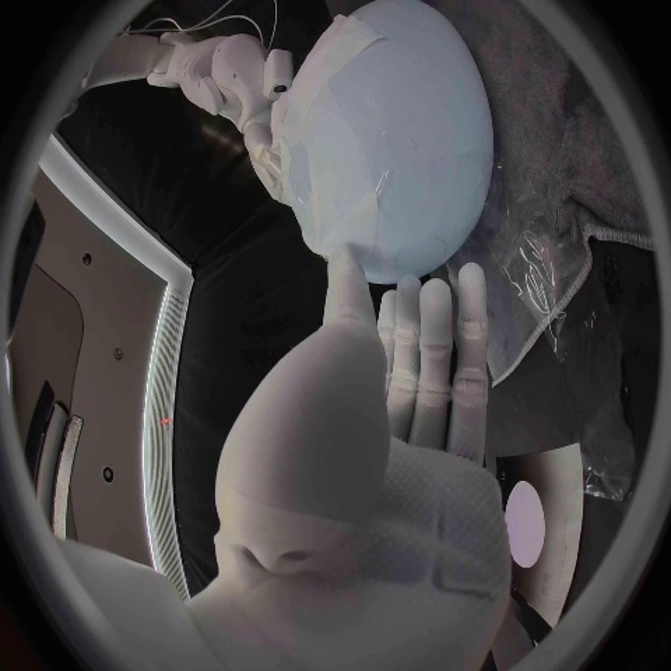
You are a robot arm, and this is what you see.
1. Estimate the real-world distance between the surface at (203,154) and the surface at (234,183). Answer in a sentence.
The distance separating the surface at (203,154) and the surface at (234,183) is roughly 12.1 in.
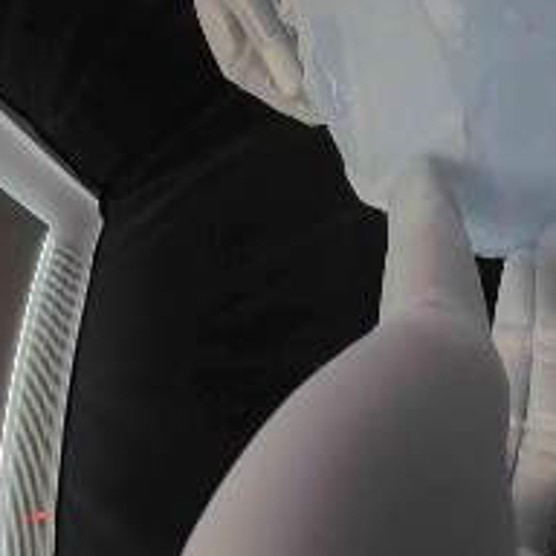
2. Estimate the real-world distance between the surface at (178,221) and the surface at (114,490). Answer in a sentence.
The distance separating the surface at (178,221) and the surface at (114,490) is roughly 29.3 in.
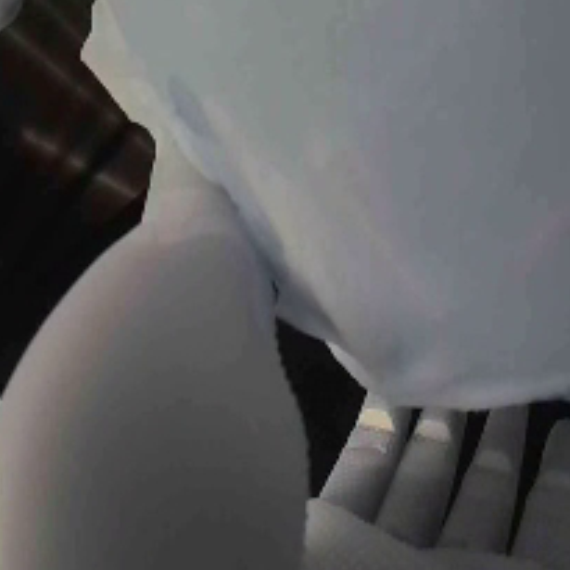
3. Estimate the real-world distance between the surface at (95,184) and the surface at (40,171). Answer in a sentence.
The distance separating the surface at (95,184) and the surface at (40,171) is roughly 8.9 in.
